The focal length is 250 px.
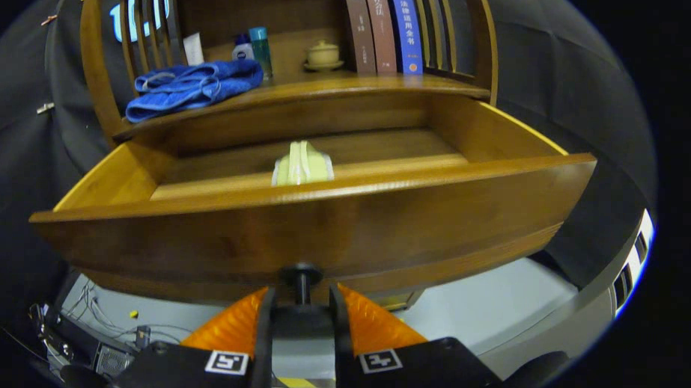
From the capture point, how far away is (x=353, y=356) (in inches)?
2.75

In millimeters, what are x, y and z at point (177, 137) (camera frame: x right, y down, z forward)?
(-294, -117, 349)

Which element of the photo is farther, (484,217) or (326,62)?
(326,62)

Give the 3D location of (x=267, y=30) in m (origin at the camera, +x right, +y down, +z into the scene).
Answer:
(-0.161, -0.443, 0.428)

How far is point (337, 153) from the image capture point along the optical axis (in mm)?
349

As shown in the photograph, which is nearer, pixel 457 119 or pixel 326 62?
pixel 457 119

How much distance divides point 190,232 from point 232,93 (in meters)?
0.25

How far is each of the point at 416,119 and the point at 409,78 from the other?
3.86 inches

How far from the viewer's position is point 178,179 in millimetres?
315

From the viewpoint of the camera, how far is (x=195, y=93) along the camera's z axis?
0.24 metres

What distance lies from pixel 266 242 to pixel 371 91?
0.747ft

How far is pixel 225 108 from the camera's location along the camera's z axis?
0.784ft

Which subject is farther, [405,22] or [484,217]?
[405,22]

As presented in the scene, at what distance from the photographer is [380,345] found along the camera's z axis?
7.8 cm

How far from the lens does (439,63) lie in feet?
1.20

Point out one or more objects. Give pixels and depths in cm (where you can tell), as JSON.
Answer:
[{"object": "crumpled blue towel", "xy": [192, 87], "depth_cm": 24.3}, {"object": "pale yellow-green soft pack", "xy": [303, 165]}, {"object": "countertop", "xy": [329, 87], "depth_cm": 27.1}]

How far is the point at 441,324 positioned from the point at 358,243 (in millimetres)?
516

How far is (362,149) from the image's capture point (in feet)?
1.18
